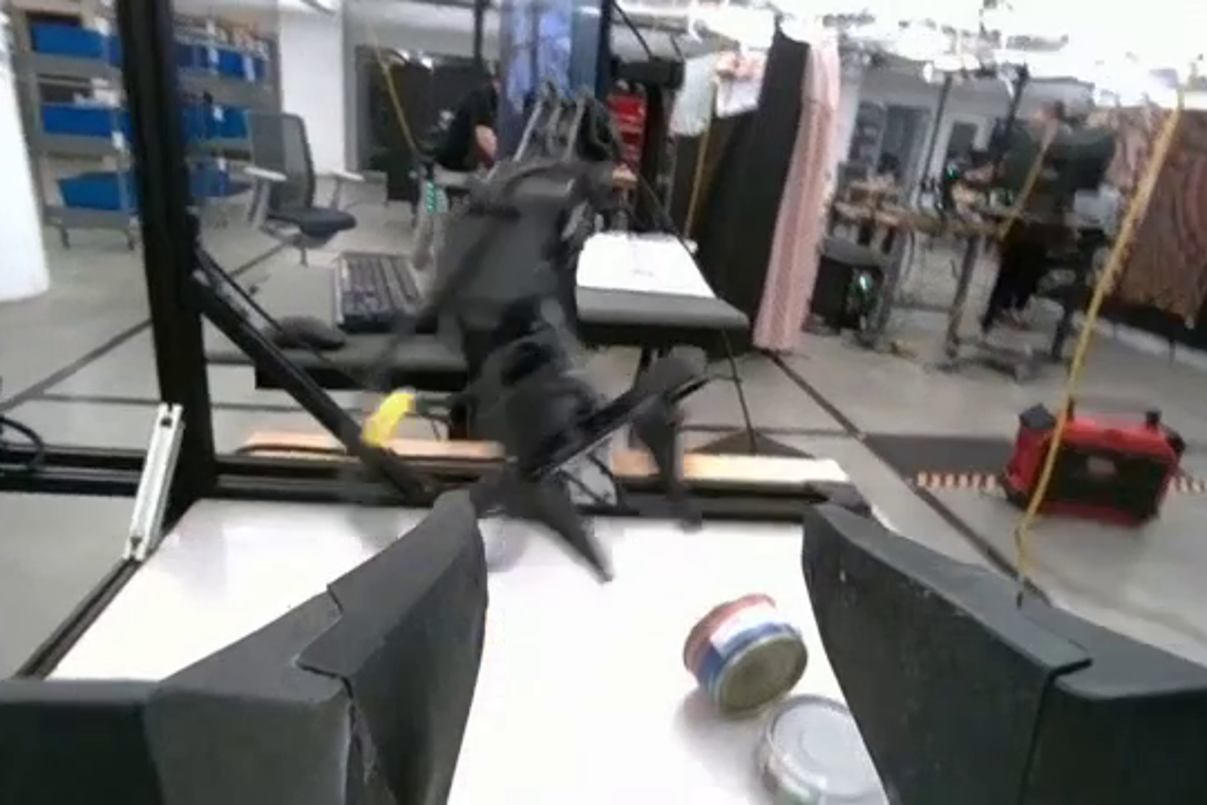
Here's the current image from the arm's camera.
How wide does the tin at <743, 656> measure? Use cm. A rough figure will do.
8
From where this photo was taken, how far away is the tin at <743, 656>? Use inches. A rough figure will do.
20
